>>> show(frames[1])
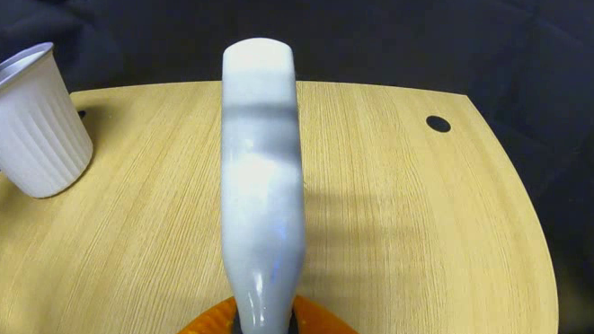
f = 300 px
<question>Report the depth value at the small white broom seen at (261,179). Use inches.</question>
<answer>4.6 inches.</answer>
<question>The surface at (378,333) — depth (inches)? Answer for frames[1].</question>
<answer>9.1 inches.</answer>
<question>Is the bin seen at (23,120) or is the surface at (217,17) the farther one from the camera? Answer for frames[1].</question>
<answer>The surface at (217,17).</answer>
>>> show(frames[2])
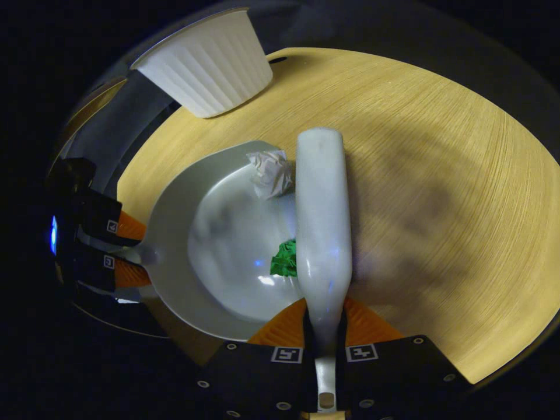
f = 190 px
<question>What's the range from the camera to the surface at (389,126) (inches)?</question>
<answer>6.3 inches.</answer>
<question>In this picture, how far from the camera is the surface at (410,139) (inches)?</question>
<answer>5.8 inches.</answer>
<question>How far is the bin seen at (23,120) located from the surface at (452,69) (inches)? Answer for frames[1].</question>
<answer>29.1 inches.</answer>
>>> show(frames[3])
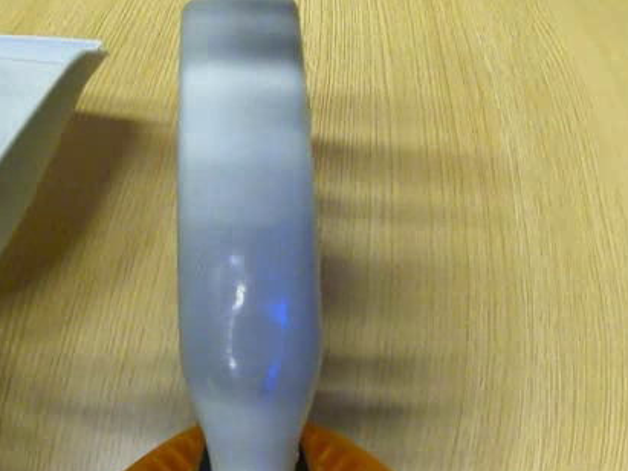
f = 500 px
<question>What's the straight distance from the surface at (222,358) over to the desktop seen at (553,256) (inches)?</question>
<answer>7.0 inches.</answer>
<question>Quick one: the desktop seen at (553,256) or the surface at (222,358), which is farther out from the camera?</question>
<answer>The desktop seen at (553,256).</answer>
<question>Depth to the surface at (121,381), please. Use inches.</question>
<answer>6.9 inches.</answer>
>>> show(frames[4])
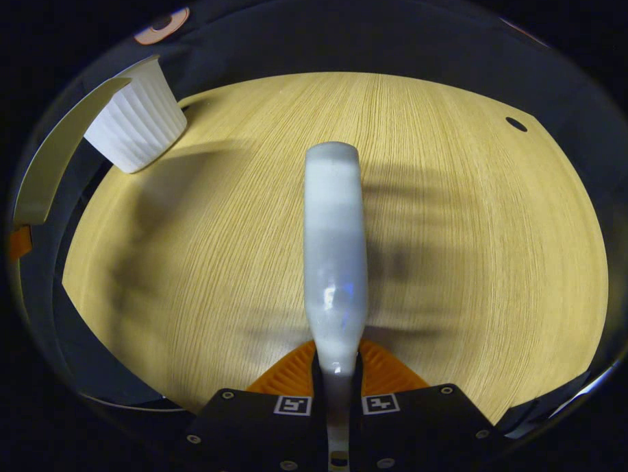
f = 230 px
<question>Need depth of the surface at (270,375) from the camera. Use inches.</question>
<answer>3.7 inches.</answer>
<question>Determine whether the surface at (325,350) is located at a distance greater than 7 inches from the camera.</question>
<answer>No.</answer>
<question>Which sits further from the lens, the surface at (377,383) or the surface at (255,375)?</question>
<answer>The surface at (255,375).</answer>
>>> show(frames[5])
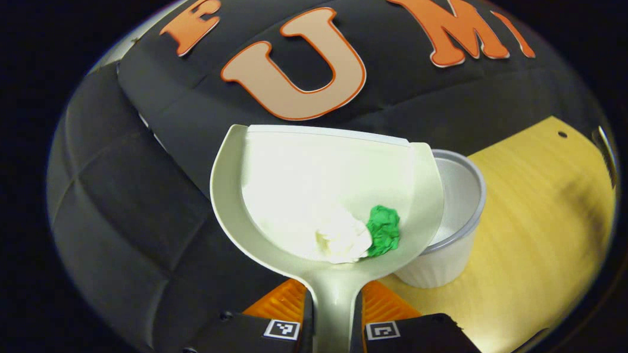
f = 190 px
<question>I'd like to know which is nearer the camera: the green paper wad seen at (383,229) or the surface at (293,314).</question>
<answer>The surface at (293,314).</answer>
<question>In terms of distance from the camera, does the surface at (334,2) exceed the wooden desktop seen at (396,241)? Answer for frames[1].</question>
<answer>Yes.</answer>
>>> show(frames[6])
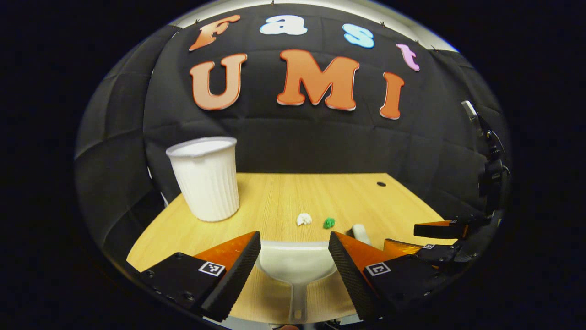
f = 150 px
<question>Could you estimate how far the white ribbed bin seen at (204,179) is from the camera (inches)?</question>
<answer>11.7 inches.</answer>
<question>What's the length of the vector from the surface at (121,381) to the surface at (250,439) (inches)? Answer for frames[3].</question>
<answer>3.5 inches.</answer>
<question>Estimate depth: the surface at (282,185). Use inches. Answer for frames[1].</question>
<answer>4.6 inches.</answer>
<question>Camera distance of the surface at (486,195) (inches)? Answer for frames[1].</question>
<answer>14.1 inches.</answer>
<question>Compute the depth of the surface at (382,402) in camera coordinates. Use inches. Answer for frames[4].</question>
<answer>2.5 inches.</answer>
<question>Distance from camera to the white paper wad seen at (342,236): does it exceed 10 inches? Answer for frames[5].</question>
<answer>No.</answer>
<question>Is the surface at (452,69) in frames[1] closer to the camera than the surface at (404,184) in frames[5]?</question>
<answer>No.</answer>
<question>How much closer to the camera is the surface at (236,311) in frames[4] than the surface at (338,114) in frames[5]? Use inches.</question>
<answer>5.3 inches.</answer>
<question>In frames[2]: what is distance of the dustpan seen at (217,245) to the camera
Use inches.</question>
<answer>7.6 inches.</answer>
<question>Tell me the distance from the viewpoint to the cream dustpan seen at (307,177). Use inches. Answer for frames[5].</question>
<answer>6.3 inches.</answer>
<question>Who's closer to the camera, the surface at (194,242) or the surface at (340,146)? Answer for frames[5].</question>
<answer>The surface at (340,146).</answer>
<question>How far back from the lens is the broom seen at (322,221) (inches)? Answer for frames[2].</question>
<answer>4.4 inches.</answer>
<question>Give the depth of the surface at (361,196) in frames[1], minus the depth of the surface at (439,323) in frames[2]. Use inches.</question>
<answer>10.6 inches.</answer>
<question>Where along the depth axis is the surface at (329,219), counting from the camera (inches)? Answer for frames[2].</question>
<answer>4.3 inches.</answer>
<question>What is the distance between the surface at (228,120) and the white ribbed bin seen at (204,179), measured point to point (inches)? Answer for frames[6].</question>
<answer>12.4 inches.</answer>
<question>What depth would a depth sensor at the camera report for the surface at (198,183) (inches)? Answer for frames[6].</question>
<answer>11.5 inches.</answer>
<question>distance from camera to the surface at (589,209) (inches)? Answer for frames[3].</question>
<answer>9.1 inches.</answer>
